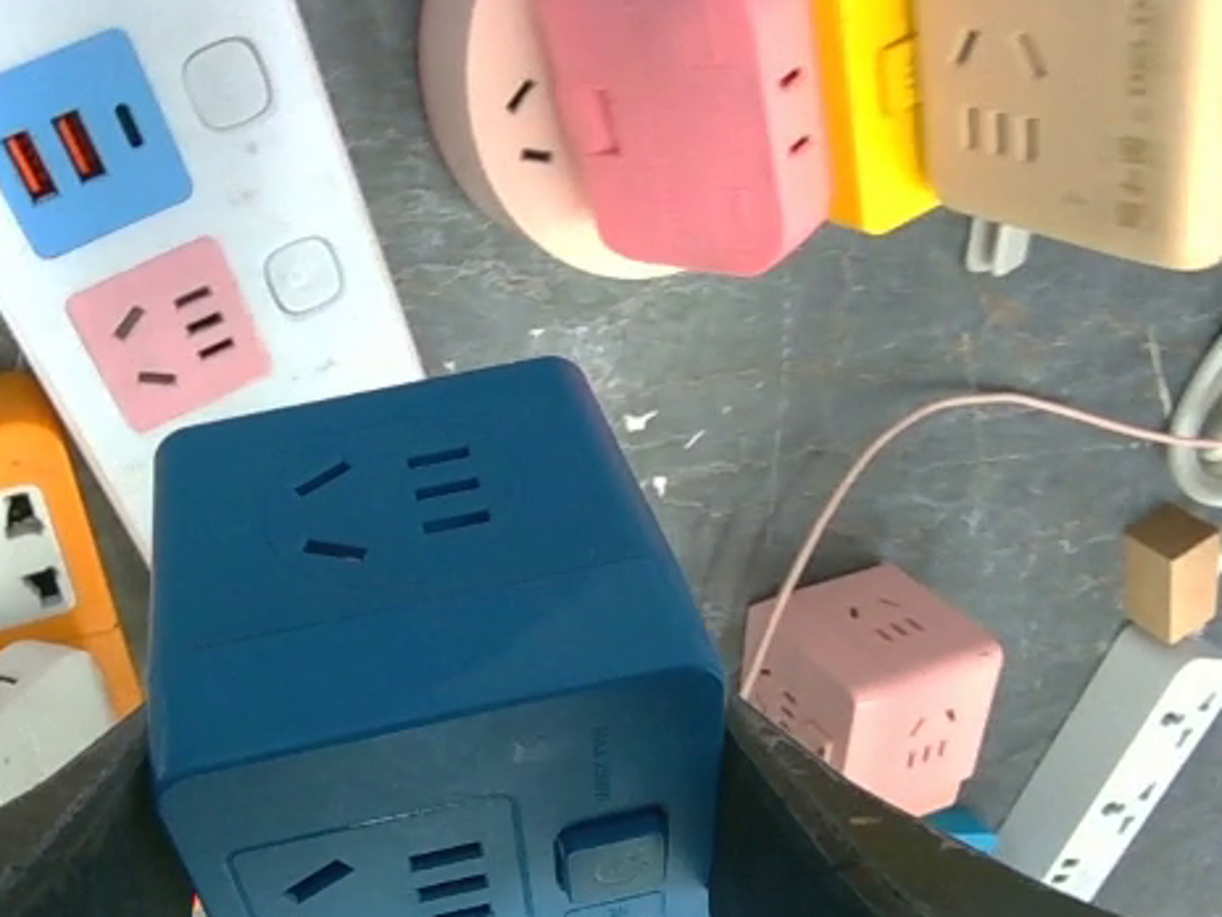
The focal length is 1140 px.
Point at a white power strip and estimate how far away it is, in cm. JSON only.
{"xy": [206, 222], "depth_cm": 23.3}
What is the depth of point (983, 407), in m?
0.39
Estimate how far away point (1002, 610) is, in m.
0.46
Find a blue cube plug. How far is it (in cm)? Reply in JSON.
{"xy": [430, 670], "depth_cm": 11.3}
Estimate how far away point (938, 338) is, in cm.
36.8
